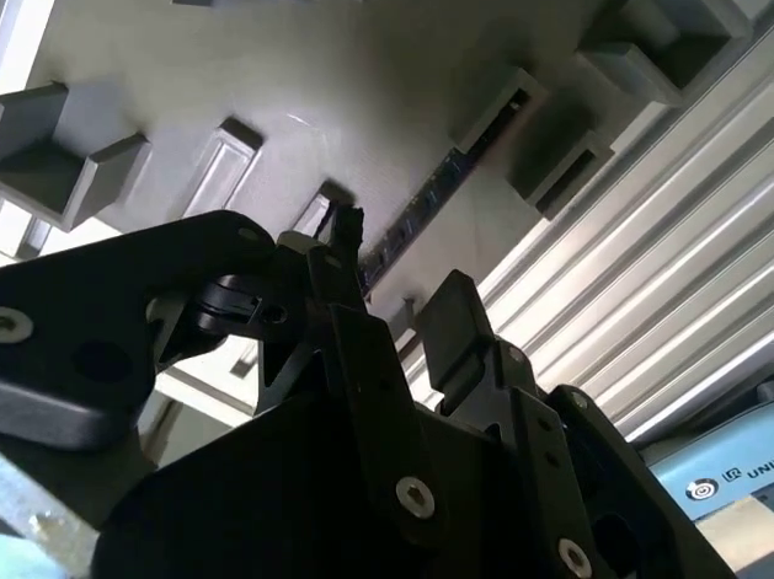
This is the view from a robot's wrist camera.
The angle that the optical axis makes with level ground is 60°.
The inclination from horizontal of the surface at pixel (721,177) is 1°.
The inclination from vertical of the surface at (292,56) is 90°.
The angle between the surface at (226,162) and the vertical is 83°.
